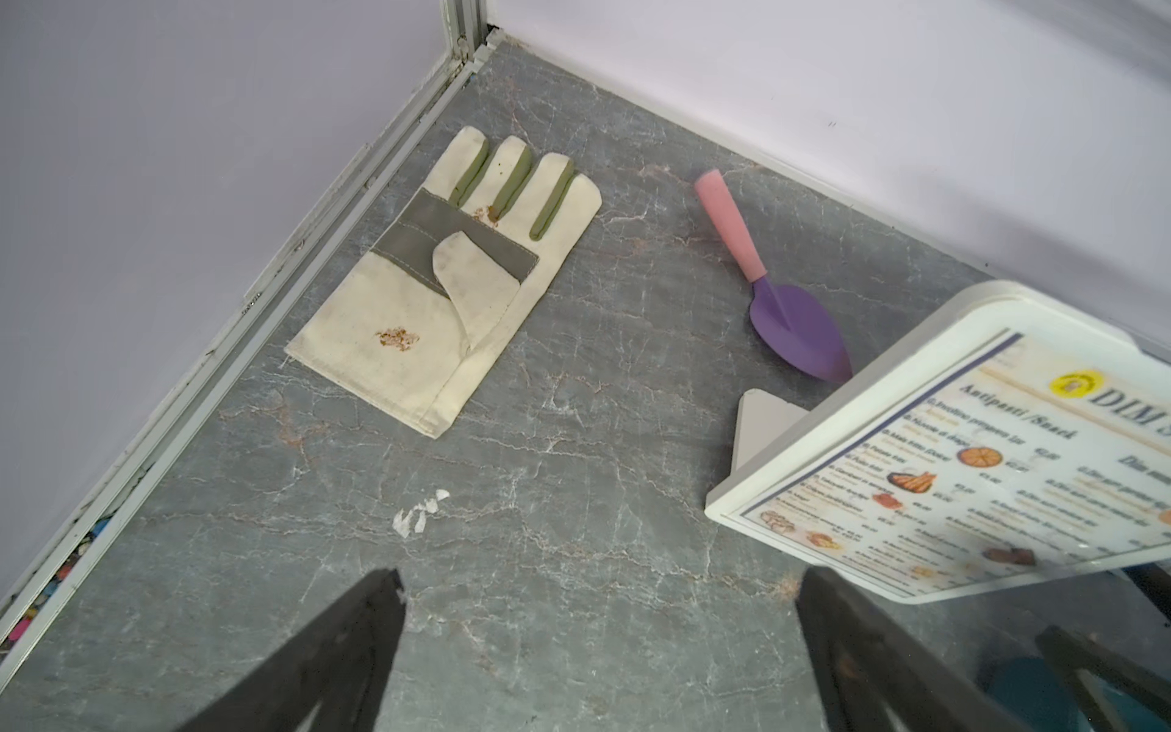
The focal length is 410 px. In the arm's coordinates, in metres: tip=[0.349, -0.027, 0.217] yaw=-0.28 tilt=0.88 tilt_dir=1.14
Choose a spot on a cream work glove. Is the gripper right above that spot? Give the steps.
Cream work glove: pixel (444, 277)
Going straight down, the gripper lands at: (535, 561)
Offset right in the image ≈ -0.084 m
Offset up in the image ≈ 0.194 m
Image right, in the arm's axes = (cos(yaw), sin(yaw)) = (cos(-0.28), sin(-0.28)) = (0.961, -0.276)
Image up, in the arm's axes = (-sin(yaw), cos(yaw)) = (0.276, 0.961)
Move = offset right · image right + offset up · image up = -0.084 · (0.961, -0.276) + 0.194 · (0.276, 0.961) = (-0.027, 0.210) m
New position = tip + move = (0.349, -0.027) + (-0.027, 0.210) = (0.322, 0.183) m
Length of the move = √((-0.027)² + 0.210²) = 0.212 m
Lined up (within 0.02 m)? 0.212 ≥ 0.02, so no
